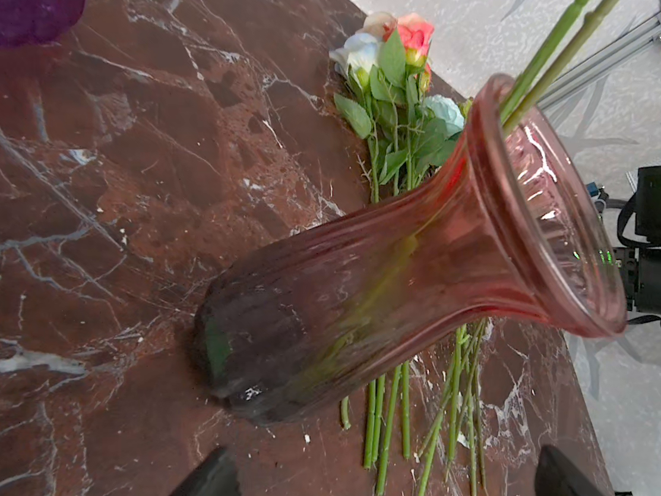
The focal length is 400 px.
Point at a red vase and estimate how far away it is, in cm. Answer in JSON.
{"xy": [492, 243], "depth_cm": 12.5}
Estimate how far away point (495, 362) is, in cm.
51.2
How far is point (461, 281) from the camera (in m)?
0.150
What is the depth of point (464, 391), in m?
0.437
